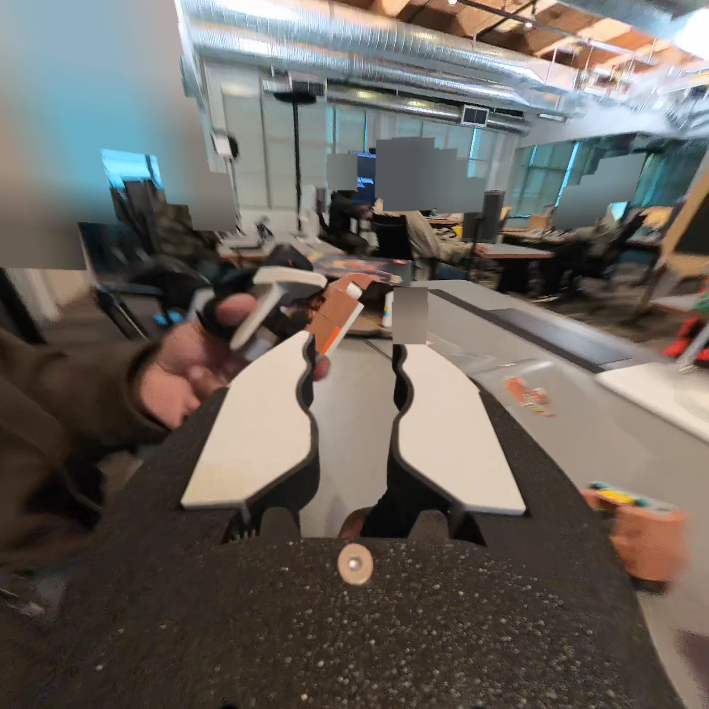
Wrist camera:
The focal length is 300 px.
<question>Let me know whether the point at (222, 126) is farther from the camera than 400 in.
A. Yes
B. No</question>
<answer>B</answer>
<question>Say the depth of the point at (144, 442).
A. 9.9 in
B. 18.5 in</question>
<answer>A</answer>
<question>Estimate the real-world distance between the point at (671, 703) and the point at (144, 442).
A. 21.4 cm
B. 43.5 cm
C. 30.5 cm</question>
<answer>C</answer>
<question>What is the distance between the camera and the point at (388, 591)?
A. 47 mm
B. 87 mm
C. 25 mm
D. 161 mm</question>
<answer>A</answer>
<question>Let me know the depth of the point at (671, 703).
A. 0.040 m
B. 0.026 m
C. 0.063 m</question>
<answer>A</answer>
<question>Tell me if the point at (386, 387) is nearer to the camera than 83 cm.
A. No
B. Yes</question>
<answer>B</answer>
